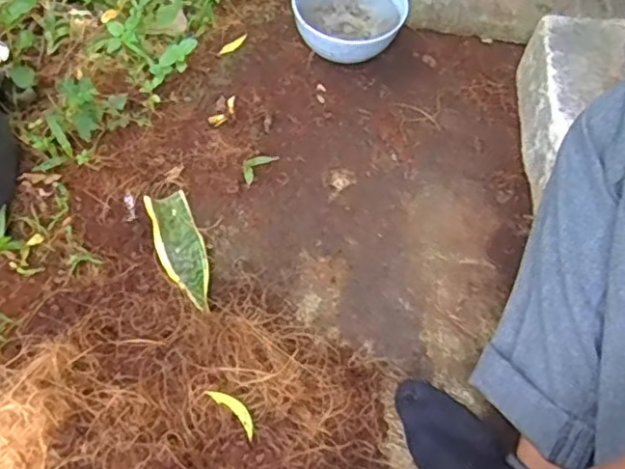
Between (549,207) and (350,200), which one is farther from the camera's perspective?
(350,200)

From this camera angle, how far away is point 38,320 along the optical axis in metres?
0.628

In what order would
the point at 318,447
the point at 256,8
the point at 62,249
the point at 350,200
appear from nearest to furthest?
the point at 318,447 → the point at 62,249 → the point at 350,200 → the point at 256,8

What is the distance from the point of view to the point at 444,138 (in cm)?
80.4

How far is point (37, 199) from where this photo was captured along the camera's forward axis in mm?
701

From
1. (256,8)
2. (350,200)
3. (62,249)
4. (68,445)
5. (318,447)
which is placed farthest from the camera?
(256,8)

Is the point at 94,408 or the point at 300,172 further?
the point at 300,172

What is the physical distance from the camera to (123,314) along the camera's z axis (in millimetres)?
622

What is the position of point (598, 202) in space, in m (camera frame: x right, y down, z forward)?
(0.216, -0.026, 0.497)

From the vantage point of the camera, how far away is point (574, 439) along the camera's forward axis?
48.8cm

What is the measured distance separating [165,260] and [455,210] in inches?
13.58

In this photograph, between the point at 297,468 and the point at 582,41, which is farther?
the point at 582,41

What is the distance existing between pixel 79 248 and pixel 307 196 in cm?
27.3

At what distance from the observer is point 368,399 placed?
60.6 cm

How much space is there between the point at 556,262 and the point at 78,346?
431 mm

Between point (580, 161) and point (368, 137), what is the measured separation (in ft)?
1.030

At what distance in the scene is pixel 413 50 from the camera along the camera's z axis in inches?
34.04

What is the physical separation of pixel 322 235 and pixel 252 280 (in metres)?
0.101

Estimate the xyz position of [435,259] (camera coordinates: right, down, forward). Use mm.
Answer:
(136, 27, 718)

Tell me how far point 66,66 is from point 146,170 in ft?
0.769

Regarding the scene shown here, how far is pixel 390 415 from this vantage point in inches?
24.77

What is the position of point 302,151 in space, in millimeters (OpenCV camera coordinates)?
(-14, -105, 768)

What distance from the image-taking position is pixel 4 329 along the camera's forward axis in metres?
0.625
